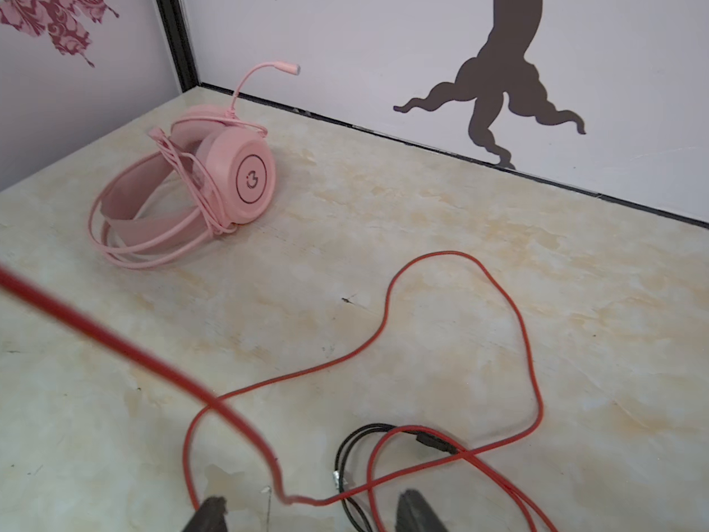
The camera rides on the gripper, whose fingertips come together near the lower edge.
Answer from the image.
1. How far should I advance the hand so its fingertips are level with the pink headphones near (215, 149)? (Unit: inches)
14.3in
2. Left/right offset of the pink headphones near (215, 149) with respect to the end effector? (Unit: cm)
left by 9.5cm
